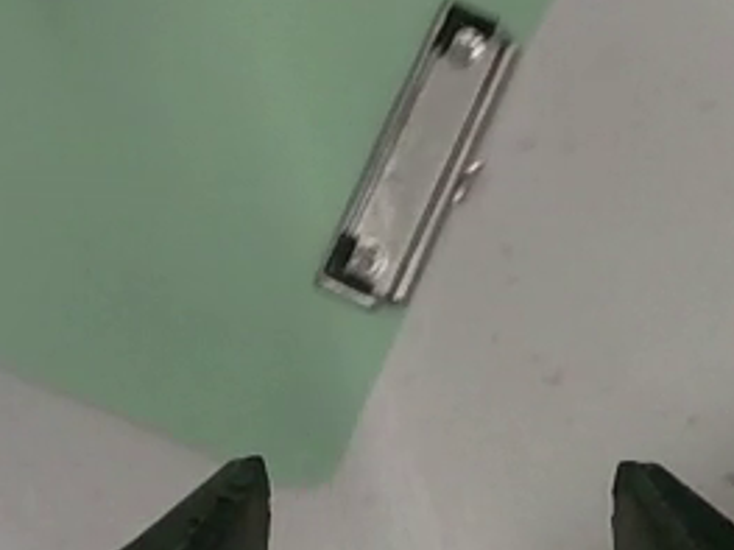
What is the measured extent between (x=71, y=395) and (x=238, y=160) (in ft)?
0.277

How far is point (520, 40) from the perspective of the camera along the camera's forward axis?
13.75 inches

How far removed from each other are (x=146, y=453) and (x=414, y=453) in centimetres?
8.0

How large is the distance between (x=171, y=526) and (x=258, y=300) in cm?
22.1

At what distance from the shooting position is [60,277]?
0.327 metres

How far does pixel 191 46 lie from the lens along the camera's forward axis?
335 mm

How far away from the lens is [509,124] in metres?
0.348

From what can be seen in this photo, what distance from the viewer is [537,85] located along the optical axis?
35.0 centimetres

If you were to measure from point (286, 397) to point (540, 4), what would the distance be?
148 mm

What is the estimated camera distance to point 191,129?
0.334 metres

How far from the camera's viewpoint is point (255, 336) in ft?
1.095

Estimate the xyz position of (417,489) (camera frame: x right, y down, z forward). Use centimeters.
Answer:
(1.6, 6.7, 33.9)

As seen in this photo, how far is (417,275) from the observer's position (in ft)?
1.104

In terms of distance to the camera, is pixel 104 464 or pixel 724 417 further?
pixel 724 417

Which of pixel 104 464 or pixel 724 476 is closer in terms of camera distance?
pixel 104 464

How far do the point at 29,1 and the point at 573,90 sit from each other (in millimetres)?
167

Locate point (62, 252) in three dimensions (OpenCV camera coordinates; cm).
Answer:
(-8.8, -0.6, 32.7)

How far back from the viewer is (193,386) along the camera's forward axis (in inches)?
13.02

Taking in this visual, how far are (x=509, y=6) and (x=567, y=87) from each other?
3.2 cm

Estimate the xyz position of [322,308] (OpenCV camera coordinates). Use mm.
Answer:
(-13, 10, 337)
